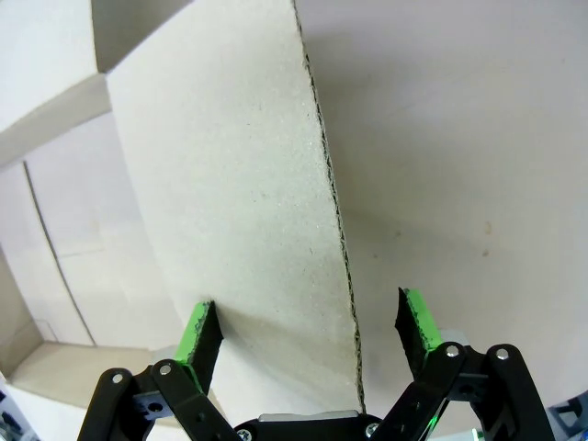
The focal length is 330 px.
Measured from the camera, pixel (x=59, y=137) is twenty-six centimetres away.
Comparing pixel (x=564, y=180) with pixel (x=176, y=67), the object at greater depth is pixel (x=564, y=180).
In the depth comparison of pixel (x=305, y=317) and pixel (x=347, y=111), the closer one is pixel (x=305, y=317).
